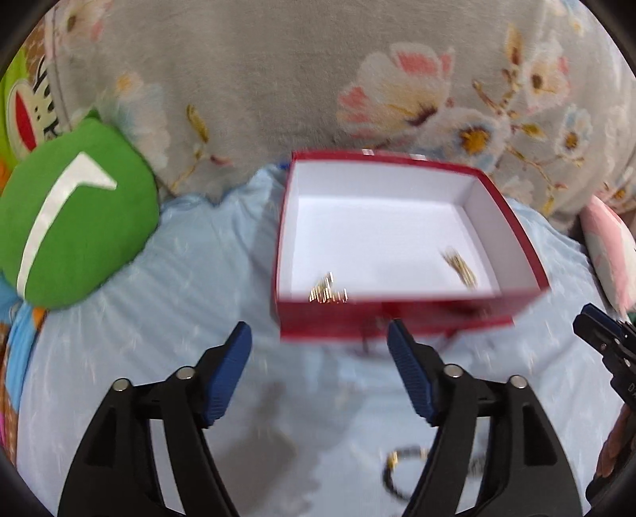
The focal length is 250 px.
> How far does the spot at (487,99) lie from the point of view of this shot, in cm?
27.3
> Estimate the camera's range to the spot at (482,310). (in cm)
22.3
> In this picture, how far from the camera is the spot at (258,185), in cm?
39.1
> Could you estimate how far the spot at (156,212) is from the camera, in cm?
37.1
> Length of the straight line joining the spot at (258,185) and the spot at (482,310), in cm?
37.5
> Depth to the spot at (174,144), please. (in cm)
32.6
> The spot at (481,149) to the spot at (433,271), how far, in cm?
27.8
